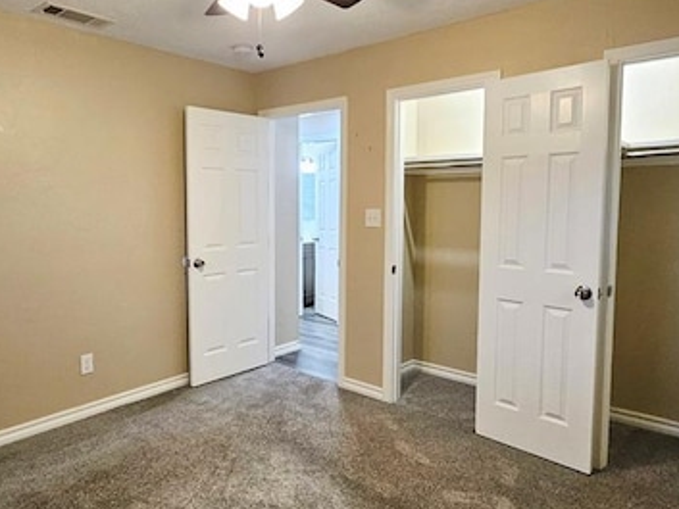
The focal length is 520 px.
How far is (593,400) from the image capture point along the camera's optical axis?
2743 millimetres

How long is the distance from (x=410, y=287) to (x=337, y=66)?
178cm

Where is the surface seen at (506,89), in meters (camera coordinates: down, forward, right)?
(-0.89, 2.90, 0.88)

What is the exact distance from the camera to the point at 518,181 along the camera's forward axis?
2.91 metres

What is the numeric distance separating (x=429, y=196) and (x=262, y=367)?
6.31 ft

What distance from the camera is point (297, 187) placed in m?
4.68

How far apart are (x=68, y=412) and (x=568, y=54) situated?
3519 mm

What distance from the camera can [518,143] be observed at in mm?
2886

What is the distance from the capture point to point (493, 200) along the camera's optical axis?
9.86 feet

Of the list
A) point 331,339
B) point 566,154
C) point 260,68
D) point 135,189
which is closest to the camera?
point 566,154

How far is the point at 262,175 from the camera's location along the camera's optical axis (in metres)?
4.15

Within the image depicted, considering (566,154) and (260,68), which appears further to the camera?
(260,68)

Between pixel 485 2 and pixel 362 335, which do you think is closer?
pixel 485 2

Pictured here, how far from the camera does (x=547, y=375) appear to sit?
2.88 m

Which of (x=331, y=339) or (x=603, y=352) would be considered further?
(x=331, y=339)

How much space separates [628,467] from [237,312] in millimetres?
2646

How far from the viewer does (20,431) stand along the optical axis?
2848 millimetres

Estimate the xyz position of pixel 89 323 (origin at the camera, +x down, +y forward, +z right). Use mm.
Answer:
(447, 3180, -1622)

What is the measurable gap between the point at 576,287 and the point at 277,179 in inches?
102

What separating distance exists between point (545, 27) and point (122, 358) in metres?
3.23

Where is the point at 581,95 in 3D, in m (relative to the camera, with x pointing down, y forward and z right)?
(-0.78, 2.66, 1.16)

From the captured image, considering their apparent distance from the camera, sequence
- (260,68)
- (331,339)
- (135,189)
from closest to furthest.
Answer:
(135,189)
(260,68)
(331,339)

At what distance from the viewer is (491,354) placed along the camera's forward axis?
3091mm
